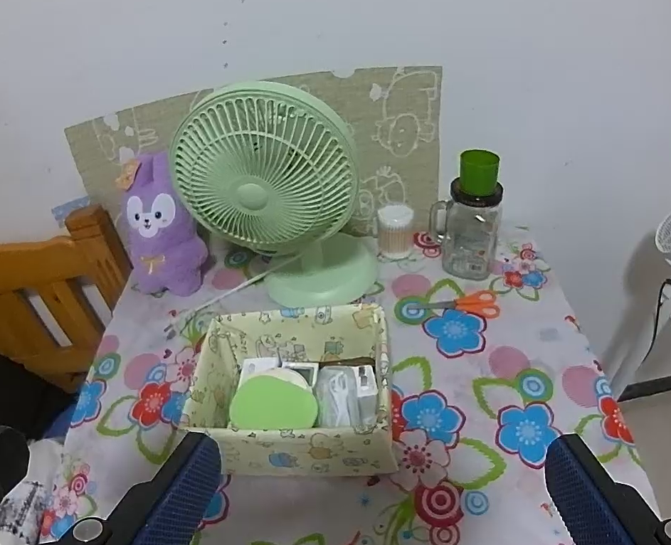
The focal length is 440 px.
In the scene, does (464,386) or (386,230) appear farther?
(386,230)

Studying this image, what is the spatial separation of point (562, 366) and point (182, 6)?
703 millimetres

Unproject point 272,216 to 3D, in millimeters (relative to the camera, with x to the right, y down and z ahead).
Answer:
(-69, -62, 476)

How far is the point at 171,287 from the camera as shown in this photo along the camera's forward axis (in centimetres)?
67.7

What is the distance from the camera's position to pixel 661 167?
2.132ft

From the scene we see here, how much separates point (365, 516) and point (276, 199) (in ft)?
1.103

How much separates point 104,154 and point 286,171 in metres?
0.403

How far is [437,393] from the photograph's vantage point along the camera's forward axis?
0.485 m

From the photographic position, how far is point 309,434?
0.357 m

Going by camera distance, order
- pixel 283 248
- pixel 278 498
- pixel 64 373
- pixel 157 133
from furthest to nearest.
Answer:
pixel 64 373 → pixel 157 133 → pixel 283 248 → pixel 278 498

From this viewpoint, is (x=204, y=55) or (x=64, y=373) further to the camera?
(x=64, y=373)

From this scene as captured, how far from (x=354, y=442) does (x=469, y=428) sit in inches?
6.14

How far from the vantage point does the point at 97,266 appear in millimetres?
712

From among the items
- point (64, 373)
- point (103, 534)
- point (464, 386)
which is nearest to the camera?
point (103, 534)

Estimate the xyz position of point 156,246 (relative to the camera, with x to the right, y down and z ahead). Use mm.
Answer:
(-274, -44, 632)

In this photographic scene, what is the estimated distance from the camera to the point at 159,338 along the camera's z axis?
0.614 m

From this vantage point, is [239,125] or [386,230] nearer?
[239,125]

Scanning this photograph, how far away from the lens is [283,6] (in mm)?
518

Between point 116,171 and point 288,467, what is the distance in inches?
21.64

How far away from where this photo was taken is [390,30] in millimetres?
543

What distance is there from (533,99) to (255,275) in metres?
0.521

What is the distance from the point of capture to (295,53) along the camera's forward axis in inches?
22.15

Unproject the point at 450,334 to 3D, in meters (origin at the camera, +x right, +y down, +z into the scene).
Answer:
(0.150, 0.080, 0.553)
